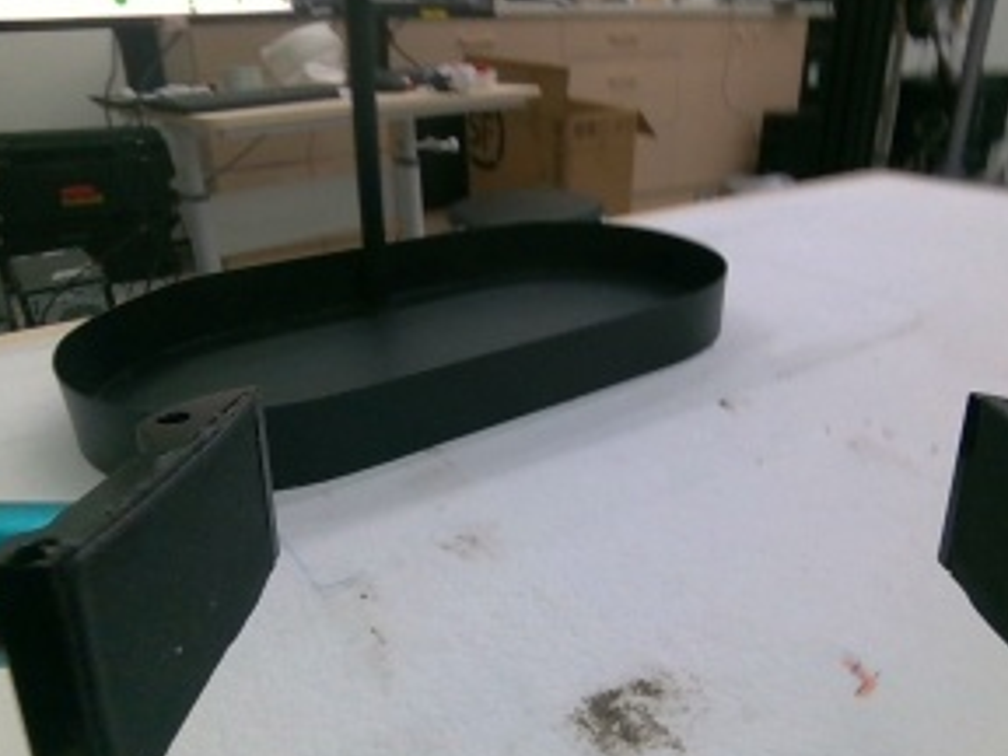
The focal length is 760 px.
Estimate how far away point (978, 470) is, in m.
0.092
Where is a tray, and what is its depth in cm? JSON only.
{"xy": [400, 348], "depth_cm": 35.7}
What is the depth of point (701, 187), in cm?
335.6
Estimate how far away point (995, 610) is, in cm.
8.8
